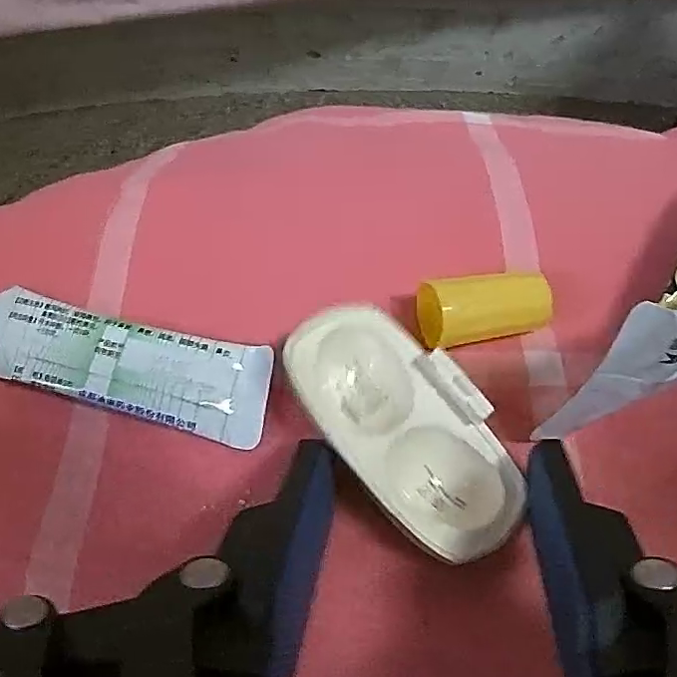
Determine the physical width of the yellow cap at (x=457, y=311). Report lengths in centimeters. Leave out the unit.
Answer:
1.5
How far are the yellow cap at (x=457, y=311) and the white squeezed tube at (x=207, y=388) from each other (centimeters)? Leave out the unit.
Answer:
5.6
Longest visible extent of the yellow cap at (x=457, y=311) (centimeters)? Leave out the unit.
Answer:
3.2
